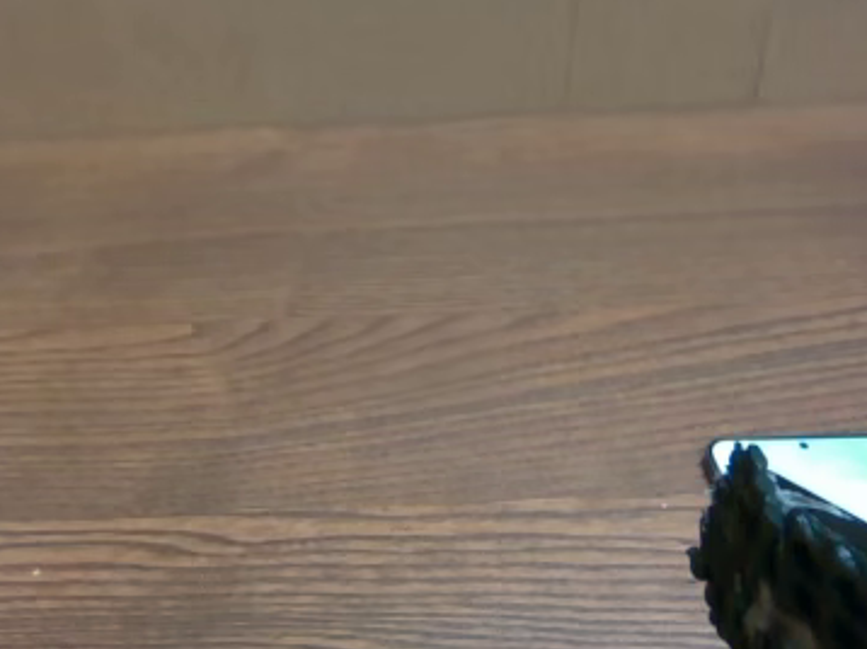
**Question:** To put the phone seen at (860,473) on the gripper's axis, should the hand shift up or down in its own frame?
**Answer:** Down.

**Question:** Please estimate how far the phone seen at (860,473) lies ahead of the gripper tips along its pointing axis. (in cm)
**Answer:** About 14.9 cm.

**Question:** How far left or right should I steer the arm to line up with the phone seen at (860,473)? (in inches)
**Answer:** 7.5 in right.

